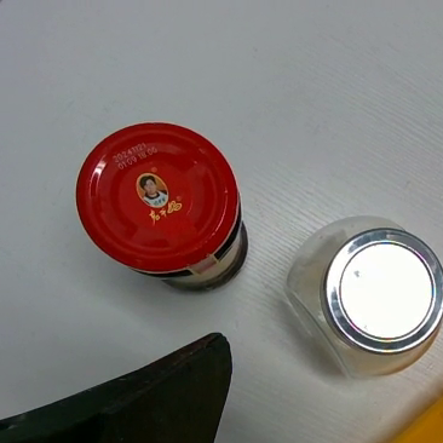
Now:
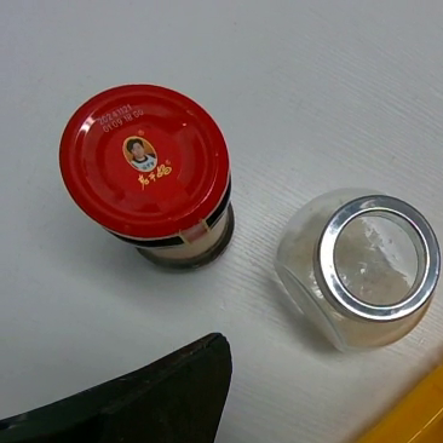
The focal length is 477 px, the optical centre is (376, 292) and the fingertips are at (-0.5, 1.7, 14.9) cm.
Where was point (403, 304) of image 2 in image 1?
[408, 336]
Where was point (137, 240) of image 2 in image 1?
[148, 272]
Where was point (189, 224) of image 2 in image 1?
[197, 259]
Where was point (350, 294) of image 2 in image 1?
[355, 327]
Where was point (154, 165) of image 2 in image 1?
[165, 201]
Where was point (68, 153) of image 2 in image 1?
[84, 190]
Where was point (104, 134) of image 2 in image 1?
[119, 172]
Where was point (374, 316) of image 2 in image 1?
[379, 349]
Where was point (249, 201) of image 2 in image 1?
[264, 224]
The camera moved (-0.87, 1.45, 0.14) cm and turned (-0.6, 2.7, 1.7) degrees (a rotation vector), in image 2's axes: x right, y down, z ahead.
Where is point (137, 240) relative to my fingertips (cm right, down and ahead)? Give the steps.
Same point in image 1: (148, 272)
Lens distortion: small
Corrected for the turn = (148, 272) rotated by (0.6, -2.7, -1.7) degrees = (119, 274)
Disparity in y = 274 - 240 = 34 px
Pixels from centre = 274 - 292 = -18 px
Depth = (focal length * move down - pixels from centre * move ahead) / disparity = (477 * 1.45 - (-18) * 0.14) / 34 = (691.65 - (-2.52)) / 34 = 694.17 / 34 = 20.4 cm
Right of the camera = (x - centre x) * depth / focal length = (137 - 376) * 20.4 / 477 = -10.2 cm
Down from the camera = (y - centre y) * depth / focal length = (240 - 292) * 20.4 / 477 = -2.2 cm
Offset = (right, down, depth) - fingertips = (-10.2, -2.2, 20.4) - (-0.5, 1.7, 14.9) = (-9.7, -3.9, 5.5) cm
Between the fingers? no
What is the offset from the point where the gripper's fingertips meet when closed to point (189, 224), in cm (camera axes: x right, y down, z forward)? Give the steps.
Same point in image 1: (197, 259)
Lens distortion: small
Corrected for the turn = (197, 259) rotated by (0.6, -2.7, -1.7) degrees = (170, 259)
Disparity in y = 259 - 224 = 35 px
Pixels from centre = 259 - 292 = -33 px
Depth = (focal length * move down - pixels from centre * move ahead) / disparity = (477 * 1.45 - (-33) * 0.14) / 35 = (691.65 - (-4.62)) / 35 = 696.27 / 35 = 19.9 cm
Right of the camera = (x - centre x) * depth / focal length = (189 - 376) * 19.9 / 477 = -7.8 cm
Down from the camera = (y - centre y) * depth / focal length = (224 - 292) * 19.9 / 477 = -2.8 cm
Offset = (right, down, depth) - fingertips = (-7.8, -2.8, 19.9) - (-0.5, 1.7, 14.9) = (-7.3, -4.5, 5.0) cm
Between the fingers? no
